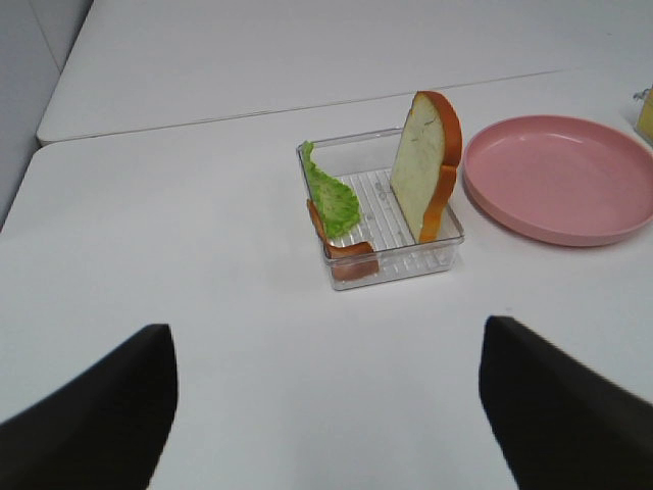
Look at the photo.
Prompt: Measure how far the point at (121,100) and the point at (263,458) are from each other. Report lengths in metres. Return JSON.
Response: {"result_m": 0.593}

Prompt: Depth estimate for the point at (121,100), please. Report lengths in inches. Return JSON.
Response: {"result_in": 30.2}

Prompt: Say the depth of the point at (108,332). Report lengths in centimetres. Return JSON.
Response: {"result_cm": 46.3}

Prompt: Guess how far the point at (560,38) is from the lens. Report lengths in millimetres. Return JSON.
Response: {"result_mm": 855}

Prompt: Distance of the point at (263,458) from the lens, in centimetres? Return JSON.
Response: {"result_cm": 37.6}

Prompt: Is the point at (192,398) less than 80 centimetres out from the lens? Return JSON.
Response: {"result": true}

